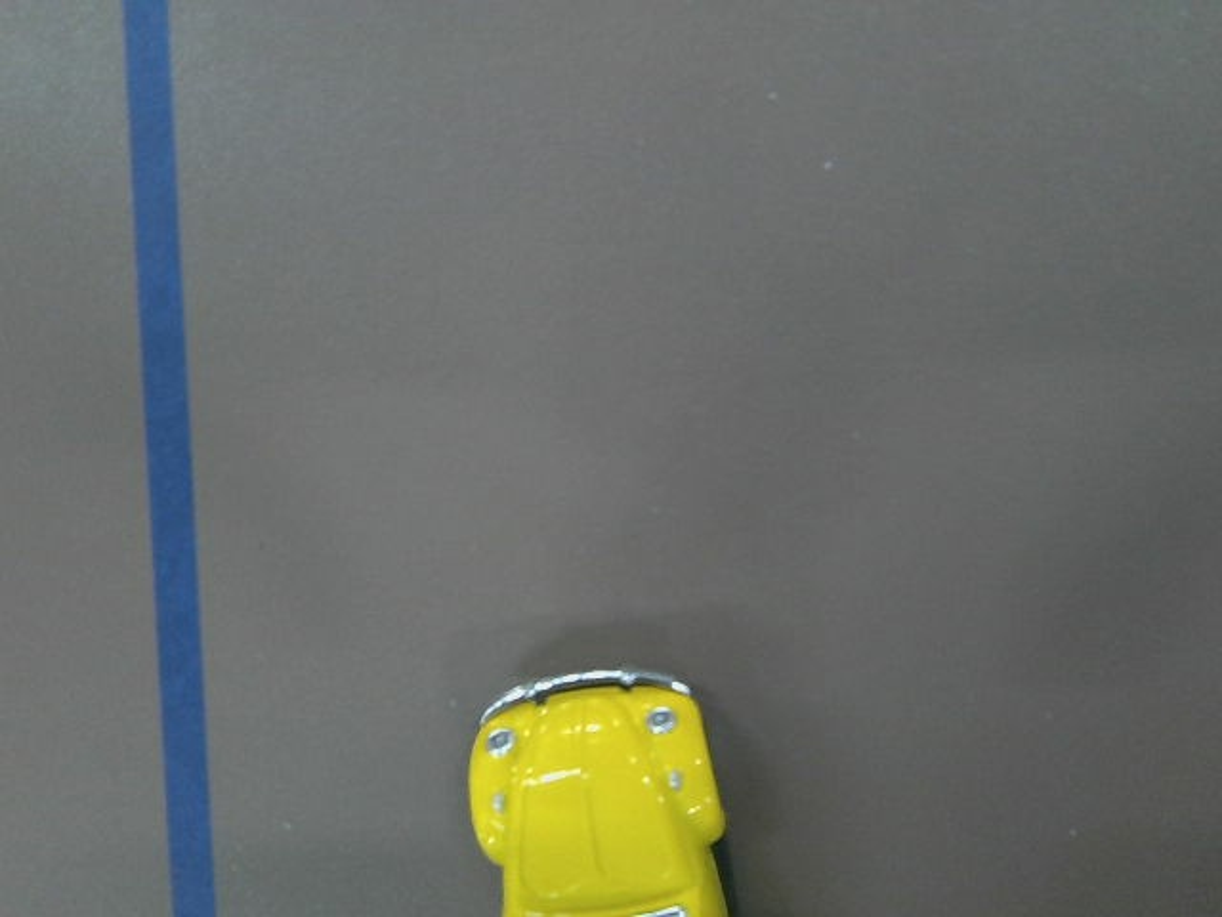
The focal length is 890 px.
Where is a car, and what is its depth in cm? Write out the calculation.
Pixel: (596, 803)
Endpoints: (470, 792), (716, 792)
Apparent size = 716 - 470 = 246 px
Physical size ≈ 4.7 cm
Distance = focal length × physical size / apparent size = 890 × 4.7 / 246 = 17.0 cm
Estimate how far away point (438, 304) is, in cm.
18.5
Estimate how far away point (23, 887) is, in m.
0.200
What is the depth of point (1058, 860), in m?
0.182
